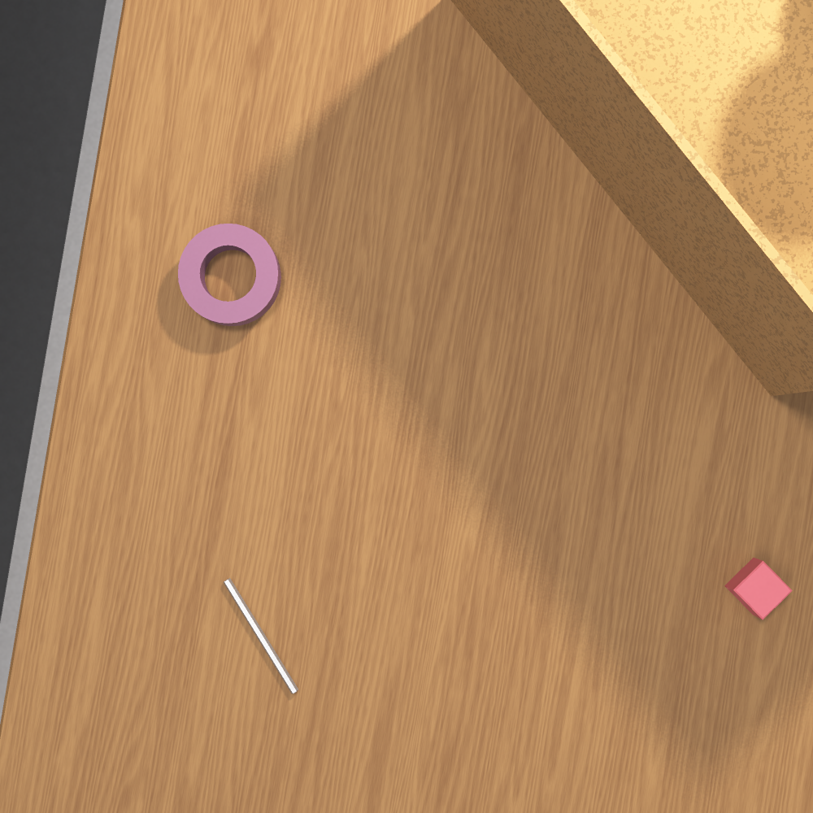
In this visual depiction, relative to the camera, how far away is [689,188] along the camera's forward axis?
0.652m

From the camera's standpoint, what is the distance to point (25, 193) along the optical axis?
1.531m

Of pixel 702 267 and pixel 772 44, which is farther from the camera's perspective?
pixel 772 44

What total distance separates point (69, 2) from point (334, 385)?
97.5 centimetres

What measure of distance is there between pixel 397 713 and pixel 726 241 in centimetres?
32.7

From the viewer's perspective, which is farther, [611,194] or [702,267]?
[611,194]

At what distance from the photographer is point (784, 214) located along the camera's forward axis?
2.590 ft

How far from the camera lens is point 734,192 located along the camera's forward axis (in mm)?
790

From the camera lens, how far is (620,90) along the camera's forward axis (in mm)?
639

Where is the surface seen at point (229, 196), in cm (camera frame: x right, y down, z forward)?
(-10.3, -12.2, 79.3)

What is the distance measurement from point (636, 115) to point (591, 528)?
9.98 inches

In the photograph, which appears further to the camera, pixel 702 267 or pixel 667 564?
pixel 667 564

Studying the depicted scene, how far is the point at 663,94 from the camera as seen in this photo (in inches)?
31.15

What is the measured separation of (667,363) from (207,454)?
27.1cm

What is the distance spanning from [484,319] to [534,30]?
173 millimetres

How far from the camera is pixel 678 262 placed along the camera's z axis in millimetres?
761

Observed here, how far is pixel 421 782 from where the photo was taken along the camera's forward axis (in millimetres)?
784

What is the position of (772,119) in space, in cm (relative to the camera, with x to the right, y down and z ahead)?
(21.2, -16.7, 79.1)

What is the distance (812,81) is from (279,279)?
1.082 feet

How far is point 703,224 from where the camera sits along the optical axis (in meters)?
0.672

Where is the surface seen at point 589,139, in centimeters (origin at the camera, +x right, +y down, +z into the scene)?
(10.0, -14.6, 74.4)
